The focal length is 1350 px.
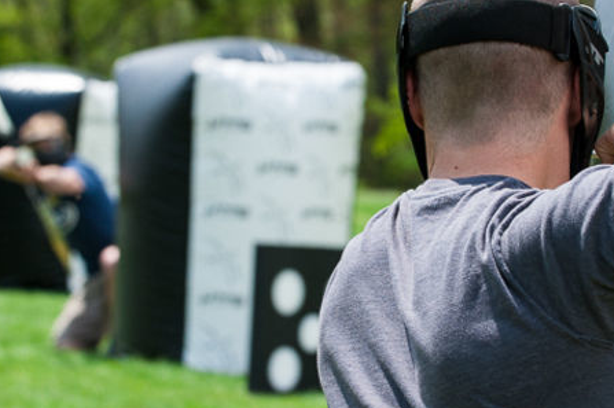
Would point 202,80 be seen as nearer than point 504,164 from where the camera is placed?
No

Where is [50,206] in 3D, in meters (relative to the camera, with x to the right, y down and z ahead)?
(-2.03, 0.02, 10.75)

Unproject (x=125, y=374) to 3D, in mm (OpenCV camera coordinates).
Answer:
(-1207, 1135, 9077)

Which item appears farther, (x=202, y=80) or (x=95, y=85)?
(x=95, y=85)

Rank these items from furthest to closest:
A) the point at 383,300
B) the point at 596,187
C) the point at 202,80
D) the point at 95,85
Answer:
the point at 95,85 → the point at 202,80 → the point at 383,300 → the point at 596,187

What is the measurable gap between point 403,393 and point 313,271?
20.7 ft

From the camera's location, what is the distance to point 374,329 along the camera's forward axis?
207 centimetres

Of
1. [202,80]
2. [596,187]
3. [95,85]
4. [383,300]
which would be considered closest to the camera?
[596,187]

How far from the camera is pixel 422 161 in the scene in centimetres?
225

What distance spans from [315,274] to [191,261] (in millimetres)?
1242

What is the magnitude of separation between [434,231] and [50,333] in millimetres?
9339

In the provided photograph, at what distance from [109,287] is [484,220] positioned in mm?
8452

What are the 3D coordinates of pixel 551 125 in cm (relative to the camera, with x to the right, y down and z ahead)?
(37, -12, 203)

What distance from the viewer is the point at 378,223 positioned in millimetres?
2156

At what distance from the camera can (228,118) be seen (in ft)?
29.4

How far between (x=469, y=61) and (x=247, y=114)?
6978 millimetres

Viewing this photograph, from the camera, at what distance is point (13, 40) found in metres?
36.8

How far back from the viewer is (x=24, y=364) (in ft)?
30.8

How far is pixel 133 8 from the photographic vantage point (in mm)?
34690

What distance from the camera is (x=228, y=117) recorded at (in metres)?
8.97

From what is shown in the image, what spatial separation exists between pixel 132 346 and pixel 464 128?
25.6 feet

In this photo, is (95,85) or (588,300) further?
(95,85)

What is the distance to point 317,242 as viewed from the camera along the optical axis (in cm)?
918
